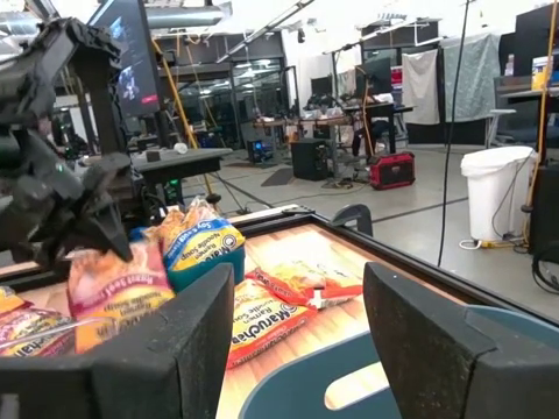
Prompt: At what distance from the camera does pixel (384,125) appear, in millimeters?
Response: Pixel (384,125) has a depth from the camera of 4566 millimeters.

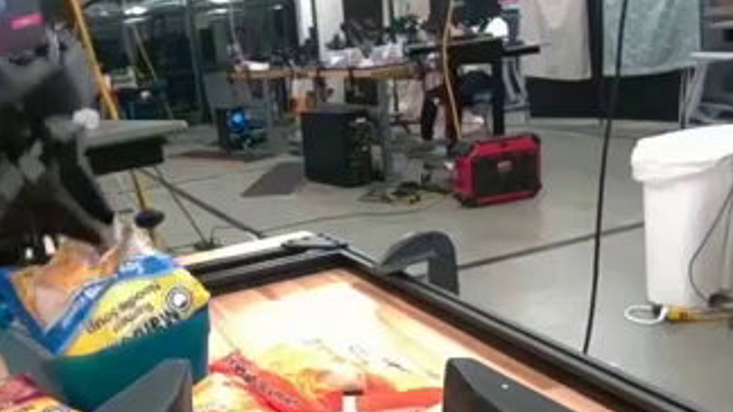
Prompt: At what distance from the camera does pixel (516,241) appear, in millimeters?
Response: Pixel (516,241) has a depth from the camera of 3596 millimeters.

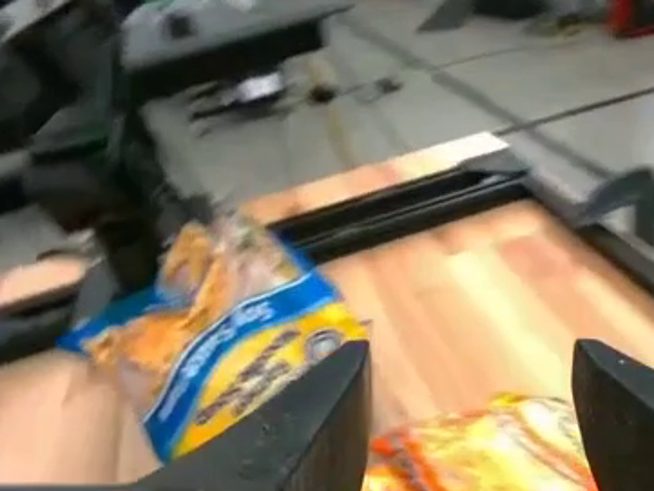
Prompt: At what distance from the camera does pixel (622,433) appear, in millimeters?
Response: Pixel (622,433) has a depth from the camera of 77 millimeters.

